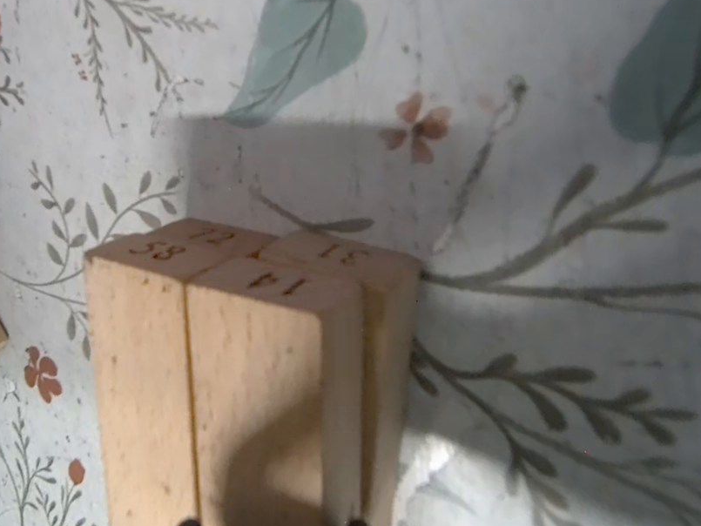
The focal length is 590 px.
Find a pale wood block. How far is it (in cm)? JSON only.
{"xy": [271, 315], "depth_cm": 8.5}
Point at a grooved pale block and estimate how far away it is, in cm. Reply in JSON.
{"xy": [138, 272], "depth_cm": 9.8}
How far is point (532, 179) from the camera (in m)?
0.089
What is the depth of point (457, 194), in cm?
9.5
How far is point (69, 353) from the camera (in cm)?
16.3
